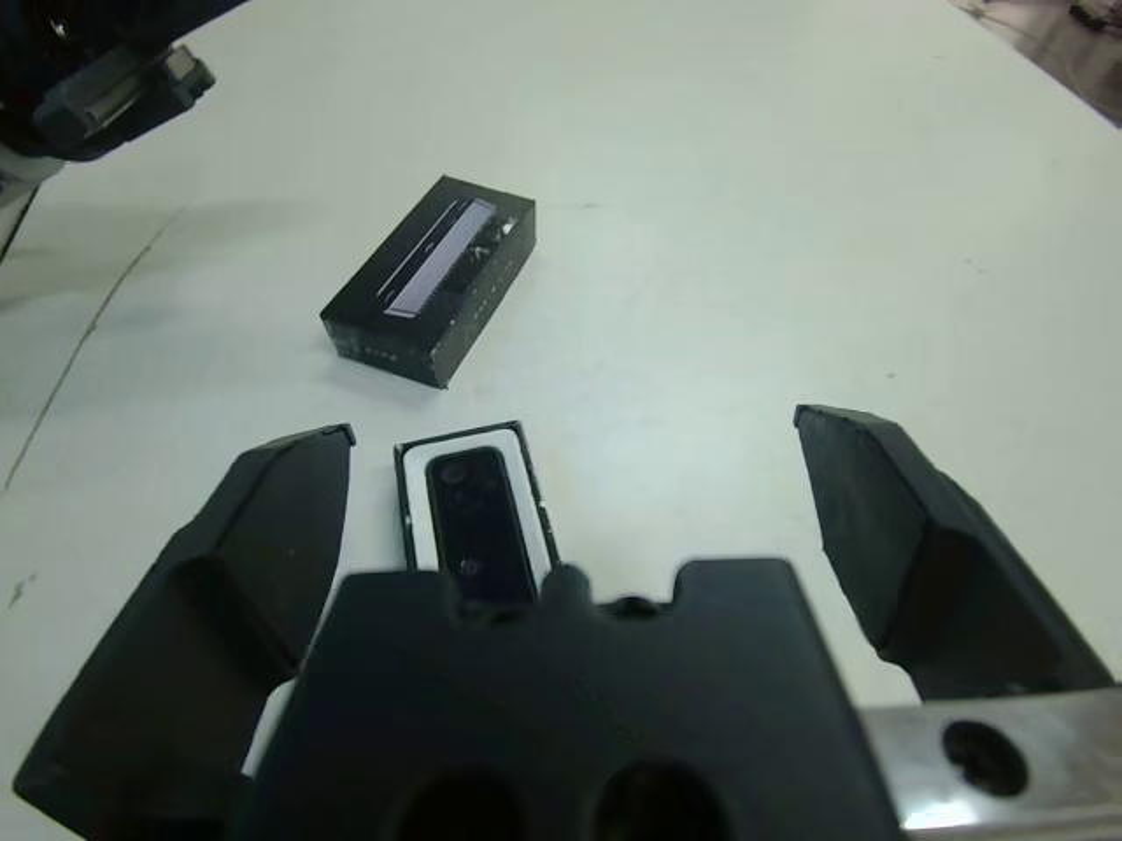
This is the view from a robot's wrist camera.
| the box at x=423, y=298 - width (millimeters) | 59 |
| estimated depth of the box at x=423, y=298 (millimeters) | 230 |
